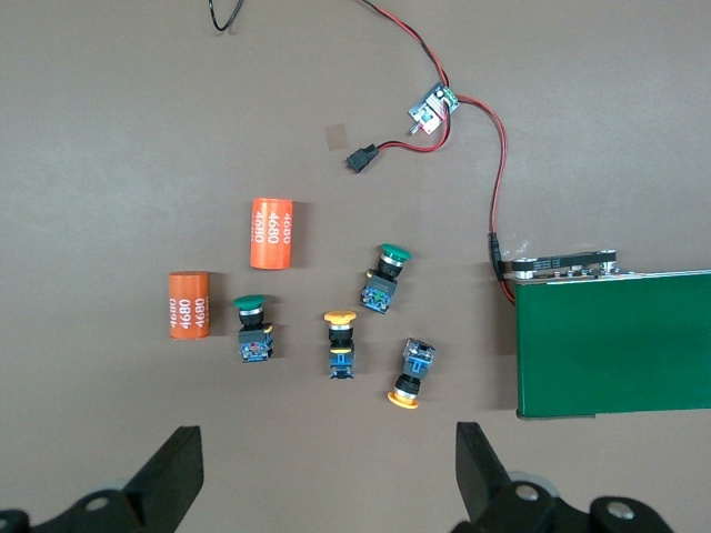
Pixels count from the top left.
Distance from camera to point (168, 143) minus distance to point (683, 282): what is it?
by 3.1 in
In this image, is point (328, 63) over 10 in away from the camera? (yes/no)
yes
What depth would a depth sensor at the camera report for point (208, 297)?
Roughly 21.6 in from the viewpoint.
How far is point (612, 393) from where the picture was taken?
That's 18.2 in.
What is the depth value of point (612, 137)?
It's 19.5 in away.
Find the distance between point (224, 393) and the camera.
Roughly 22.2 in.
